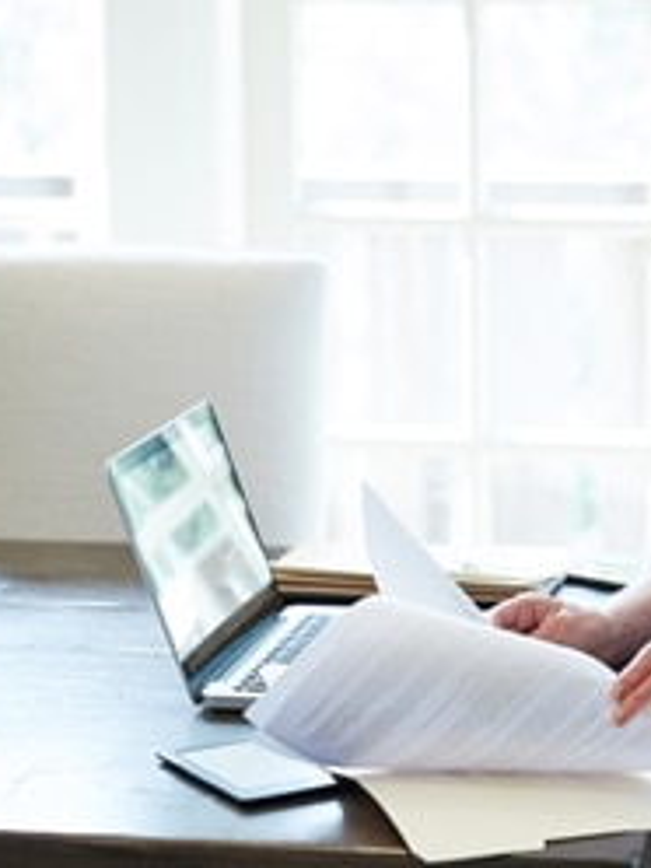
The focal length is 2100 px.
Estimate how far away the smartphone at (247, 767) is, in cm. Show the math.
Edge pixels: (157, 754), (336, 784)
Actual size parallel to the image plane ≈ 13.2 cm
Size in pixels = √((336 - 157)² + (784 - 754)²) = 181 px
Distance = focal length × actual size / size in pixels = 2100 × 13.2 / 181 = 153.1 cm
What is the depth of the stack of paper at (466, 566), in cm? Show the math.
Edge pixels: (270, 565), (566, 572)
Actual size parallel to the image plane ≈ 29.8 cm
Size in pixels = √((566 - 270)² + (572 - 565)²) = 296 px
Distance = focal length × actual size / size in pixels = 2100 × 29.8 / 296 = 211.4 cm
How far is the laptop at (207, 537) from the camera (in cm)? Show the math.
Edge pixels: (133, 442), (275, 679)
Actual size parallel to the image plane ≈ 24.7 cm
Size in pixels = √((275 - 133)² + (679 - 442)²) = 276 px
Distance = focal length × actual size / size in pixels = 2100 × 24.7 / 276 = 187.9 cm
